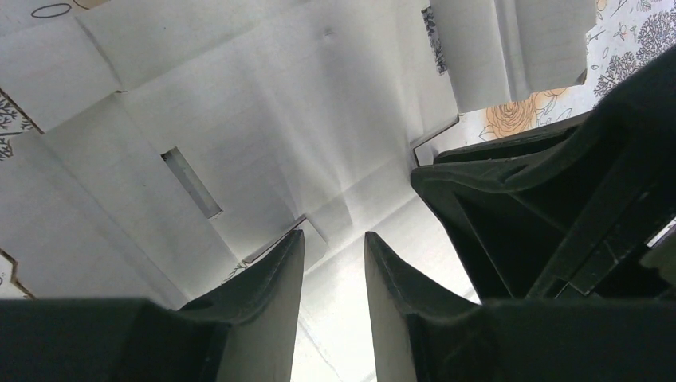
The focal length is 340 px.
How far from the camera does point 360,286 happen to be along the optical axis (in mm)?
177

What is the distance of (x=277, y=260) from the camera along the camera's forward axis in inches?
4.23

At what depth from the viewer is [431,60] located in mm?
160

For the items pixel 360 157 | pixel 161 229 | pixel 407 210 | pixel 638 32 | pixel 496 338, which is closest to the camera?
pixel 496 338

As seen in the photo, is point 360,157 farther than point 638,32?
No

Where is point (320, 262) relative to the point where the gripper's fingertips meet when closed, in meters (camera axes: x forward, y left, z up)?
(0.013, 0.007, -0.013)

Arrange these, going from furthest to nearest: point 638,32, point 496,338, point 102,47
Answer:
point 638,32
point 102,47
point 496,338

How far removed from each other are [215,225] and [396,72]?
102mm

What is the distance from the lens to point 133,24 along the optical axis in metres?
0.11

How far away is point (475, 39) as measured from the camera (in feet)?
0.50

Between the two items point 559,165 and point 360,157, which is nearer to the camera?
point 559,165

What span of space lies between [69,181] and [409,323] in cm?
11.5

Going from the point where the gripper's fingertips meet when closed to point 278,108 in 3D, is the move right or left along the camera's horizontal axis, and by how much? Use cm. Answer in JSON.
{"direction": "left", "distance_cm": 2.2}

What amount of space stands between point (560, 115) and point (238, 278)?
0.22 metres

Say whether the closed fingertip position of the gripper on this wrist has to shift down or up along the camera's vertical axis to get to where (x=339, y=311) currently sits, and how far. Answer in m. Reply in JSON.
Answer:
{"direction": "down", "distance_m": 0.041}

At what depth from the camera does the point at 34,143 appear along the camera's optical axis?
0.10 m

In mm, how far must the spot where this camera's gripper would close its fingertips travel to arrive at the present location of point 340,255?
20

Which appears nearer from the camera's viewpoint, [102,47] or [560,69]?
[102,47]

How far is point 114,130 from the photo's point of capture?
0.11m

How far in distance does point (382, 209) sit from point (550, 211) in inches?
3.52

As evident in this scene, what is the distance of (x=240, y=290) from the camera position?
83 mm

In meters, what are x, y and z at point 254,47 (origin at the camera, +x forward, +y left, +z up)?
(0.125, 0.031, 0.054)

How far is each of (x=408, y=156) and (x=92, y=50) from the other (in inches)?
5.12

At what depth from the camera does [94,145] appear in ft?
0.36

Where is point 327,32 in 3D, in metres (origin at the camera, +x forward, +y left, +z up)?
(0.135, 0.005, 0.065)

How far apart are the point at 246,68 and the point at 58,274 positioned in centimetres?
9.6

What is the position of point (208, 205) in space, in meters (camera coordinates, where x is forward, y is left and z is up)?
(0.132, 0.051, -0.004)
